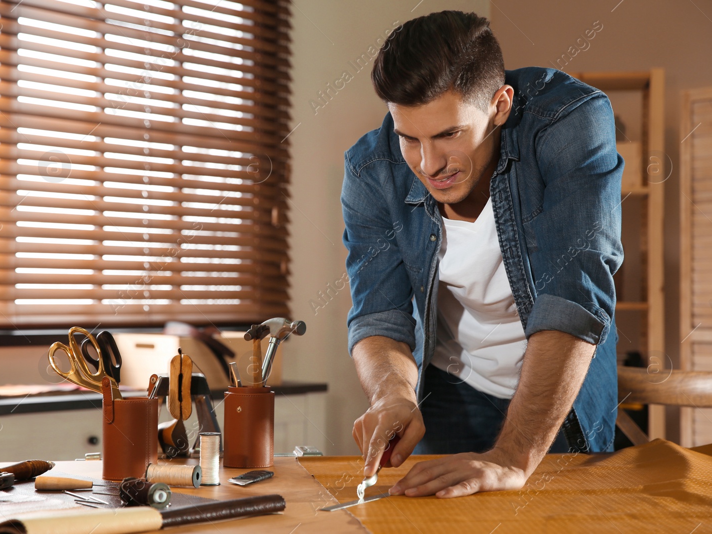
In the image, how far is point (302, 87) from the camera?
2.38 m

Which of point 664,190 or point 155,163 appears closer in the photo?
point 155,163

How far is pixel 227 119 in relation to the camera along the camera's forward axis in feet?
7.34

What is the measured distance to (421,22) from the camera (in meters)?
1.15

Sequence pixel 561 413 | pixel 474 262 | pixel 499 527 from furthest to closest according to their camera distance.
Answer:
pixel 474 262 > pixel 561 413 > pixel 499 527

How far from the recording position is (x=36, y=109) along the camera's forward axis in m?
1.87

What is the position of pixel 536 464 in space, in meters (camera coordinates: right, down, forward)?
(0.26, 0.28, 0.93)

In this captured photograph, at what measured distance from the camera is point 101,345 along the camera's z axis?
3.16 feet

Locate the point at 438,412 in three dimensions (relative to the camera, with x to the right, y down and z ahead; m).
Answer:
(0.18, 0.31, 1.41)

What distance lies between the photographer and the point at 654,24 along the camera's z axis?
2753mm

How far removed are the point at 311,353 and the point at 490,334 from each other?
1098 millimetres

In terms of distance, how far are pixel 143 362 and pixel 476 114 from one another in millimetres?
1124

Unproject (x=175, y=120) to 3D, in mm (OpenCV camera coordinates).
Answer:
(-586, -477, 2142)

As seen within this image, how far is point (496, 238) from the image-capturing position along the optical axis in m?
1.25

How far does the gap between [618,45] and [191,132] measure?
1.85 meters

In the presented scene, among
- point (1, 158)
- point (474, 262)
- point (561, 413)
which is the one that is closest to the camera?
point (561, 413)

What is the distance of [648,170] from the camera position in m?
2.45

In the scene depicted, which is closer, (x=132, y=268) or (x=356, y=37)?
(x=132, y=268)

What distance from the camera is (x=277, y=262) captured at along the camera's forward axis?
2.34 m

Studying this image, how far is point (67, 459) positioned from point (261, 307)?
2.81 ft

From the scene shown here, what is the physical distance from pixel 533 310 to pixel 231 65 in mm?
1567

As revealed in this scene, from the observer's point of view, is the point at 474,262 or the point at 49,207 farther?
the point at 49,207

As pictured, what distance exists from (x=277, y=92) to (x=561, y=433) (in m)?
1.58
